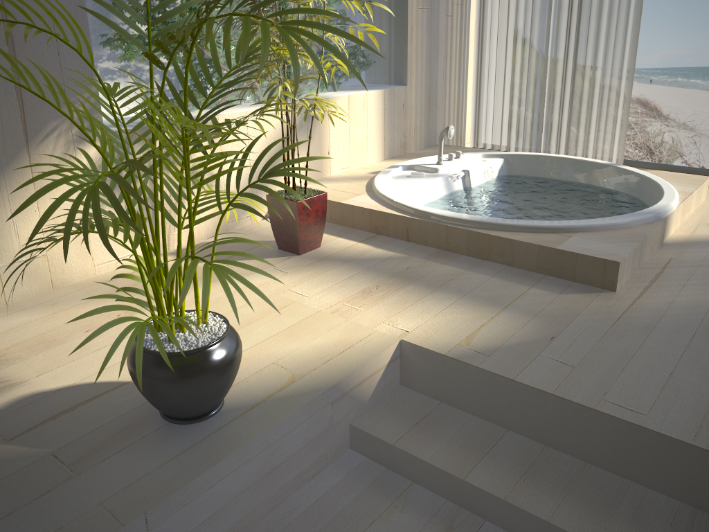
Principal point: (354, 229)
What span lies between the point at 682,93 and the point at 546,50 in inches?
397

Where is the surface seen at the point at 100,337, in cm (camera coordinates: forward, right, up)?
(209, -87, -37)

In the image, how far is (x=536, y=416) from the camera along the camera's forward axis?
1777mm

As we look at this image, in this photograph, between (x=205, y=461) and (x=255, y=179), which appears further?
(x=255, y=179)

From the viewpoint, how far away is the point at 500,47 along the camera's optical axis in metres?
4.57

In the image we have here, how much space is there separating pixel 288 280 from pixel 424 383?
78 cm

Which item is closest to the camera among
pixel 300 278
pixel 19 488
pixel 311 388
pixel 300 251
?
pixel 19 488

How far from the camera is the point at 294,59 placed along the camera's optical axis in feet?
3.65

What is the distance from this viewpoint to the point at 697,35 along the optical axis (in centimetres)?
1232

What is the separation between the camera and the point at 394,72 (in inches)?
161

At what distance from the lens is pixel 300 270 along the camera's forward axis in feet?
8.63

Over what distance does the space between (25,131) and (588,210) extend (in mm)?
2707

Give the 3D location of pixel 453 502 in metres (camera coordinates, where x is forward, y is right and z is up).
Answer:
(1.70, 0.27, -0.76)

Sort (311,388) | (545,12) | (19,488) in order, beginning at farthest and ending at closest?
(545,12)
(311,388)
(19,488)

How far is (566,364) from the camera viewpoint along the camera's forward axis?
1875 millimetres

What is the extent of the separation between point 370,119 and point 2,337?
2481 mm

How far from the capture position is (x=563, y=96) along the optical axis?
4.35 m

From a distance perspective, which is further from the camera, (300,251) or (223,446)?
(300,251)

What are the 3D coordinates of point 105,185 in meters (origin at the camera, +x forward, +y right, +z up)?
(1.19, -0.48, 0.08)

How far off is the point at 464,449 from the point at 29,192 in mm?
1847

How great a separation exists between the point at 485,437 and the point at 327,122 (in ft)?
7.37

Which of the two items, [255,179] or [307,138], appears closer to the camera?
[255,179]

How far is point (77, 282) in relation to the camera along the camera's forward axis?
255 cm
